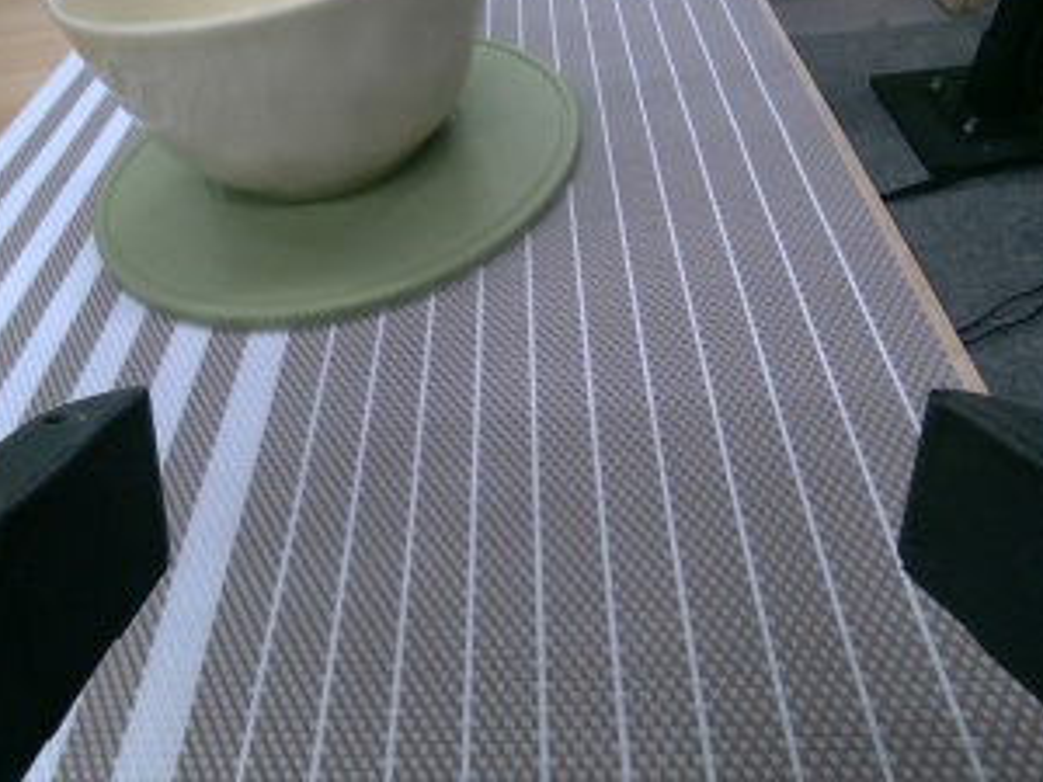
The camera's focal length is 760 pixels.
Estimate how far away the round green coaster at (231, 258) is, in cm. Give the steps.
Physical size ~ 14.7 cm
Edges: (109, 268), (580, 131)
Size in the image = sqrt((580 - 109)**2 + (268 - 131)**2) = 491 px
Distance = focal length * physical size / size in the image = 760 * 14.7 / 491 = 22.8 cm
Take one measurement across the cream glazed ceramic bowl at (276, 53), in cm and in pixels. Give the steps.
Physical size ~ 9.3 cm
Edges: (99, 72), (464, 72)
Size in the image = 464 - 99 = 365 px
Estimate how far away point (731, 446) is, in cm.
15.4
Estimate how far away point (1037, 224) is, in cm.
108.9
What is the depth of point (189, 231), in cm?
23.0
